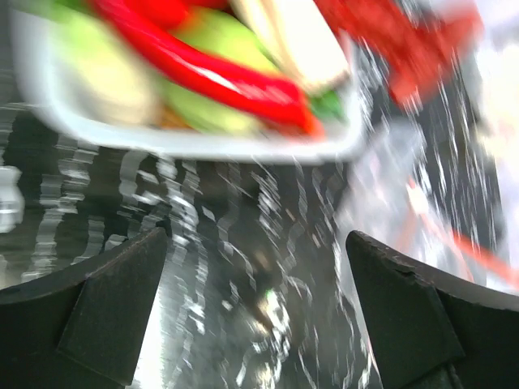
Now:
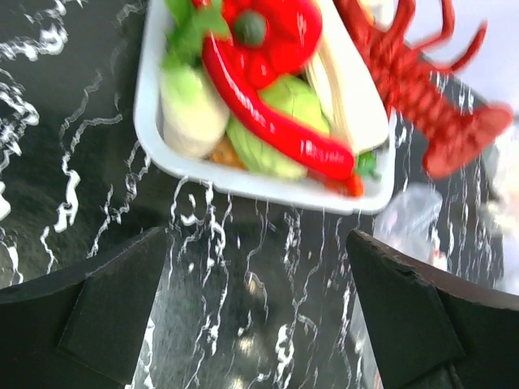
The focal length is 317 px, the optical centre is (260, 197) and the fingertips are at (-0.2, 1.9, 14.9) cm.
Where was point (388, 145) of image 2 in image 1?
[350, 78]
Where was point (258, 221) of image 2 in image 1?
[223, 186]
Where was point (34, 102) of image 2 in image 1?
out of view
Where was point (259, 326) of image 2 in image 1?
[247, 297]
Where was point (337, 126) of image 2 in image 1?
[281, 61]
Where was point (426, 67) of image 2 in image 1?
out of view
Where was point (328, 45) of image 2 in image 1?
out of view
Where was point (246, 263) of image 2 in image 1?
[218, 233]
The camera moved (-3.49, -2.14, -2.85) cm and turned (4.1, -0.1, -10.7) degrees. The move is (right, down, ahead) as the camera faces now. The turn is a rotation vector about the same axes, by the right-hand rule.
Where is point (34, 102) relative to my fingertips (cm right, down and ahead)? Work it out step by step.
Match in image 1: out of view, so can't triangulate
Estimated depth ~ 26.6 cm
Right of the camera ~ -19.3 cm
Down from the camera ~ -8.1 cm
From the fingertips = (right, down, depth) - fingertips = (-19.3, -8.1, 26.6) - (-0.2, 1.9, 14.9) = (-19.1, -10.0, 11.7) cm
Between the fingers? no
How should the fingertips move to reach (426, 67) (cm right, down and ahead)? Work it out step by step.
Match in image 1: out of view, so can't triangulate
Estimated depth ~ 28.4 cm
Right of the camera ~ 15.0 cm
Down from the camera ~ -11.8 cm
From the fingertips = (right, down, depth) - fingertips = (15.0, -11.8, 28.4) - (-0.2, 1.9, 14.9) = (15.2, -13.7, 13.5) cm
Between the fingers? no
